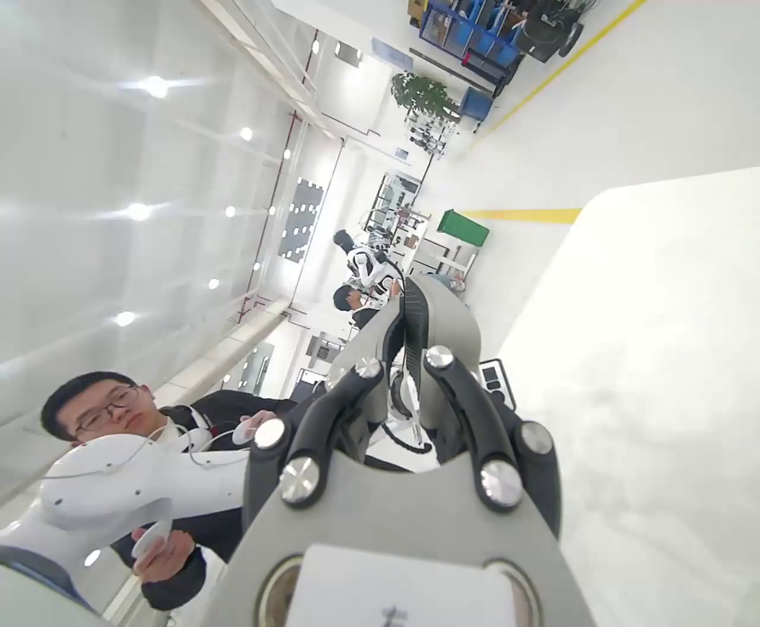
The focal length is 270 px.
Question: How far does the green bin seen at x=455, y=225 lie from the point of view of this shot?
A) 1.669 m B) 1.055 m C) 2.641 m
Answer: C) 2.641 m

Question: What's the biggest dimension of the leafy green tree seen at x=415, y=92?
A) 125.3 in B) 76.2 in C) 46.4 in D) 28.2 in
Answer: C) 46.4 in

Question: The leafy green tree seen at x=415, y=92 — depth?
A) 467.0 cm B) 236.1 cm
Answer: A) 467.0 cm

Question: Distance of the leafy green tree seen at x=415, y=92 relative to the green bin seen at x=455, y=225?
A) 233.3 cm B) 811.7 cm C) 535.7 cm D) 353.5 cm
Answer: D) 353.5 cm

